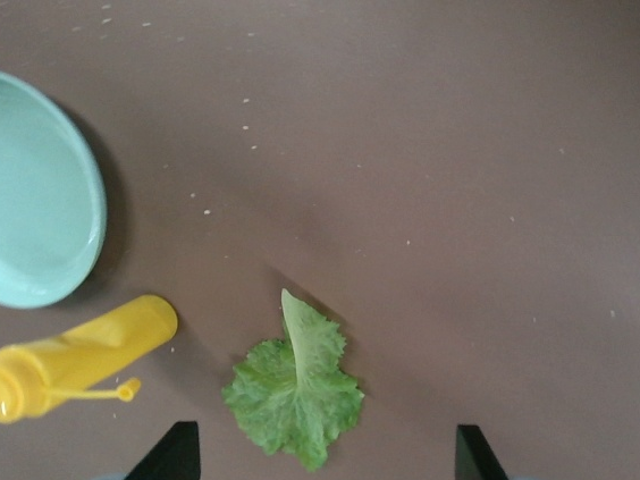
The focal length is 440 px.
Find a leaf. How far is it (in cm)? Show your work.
Position in the image: (291, 397)
Edge pixels: (248, 353), (357, 423)
Apparent span = √((357 - 248)² + (423 - 353)²) = 130 px
Real span ≈ 11.4 cm
Distance from the camera = focal length × real span / apparent span = 440 × 11.4 / 130 = 38.6 cm
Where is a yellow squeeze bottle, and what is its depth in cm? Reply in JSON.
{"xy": [51, 371], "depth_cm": 25.6}
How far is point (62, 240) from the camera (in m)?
0.39
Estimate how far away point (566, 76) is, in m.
0.29
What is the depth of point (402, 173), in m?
0.33
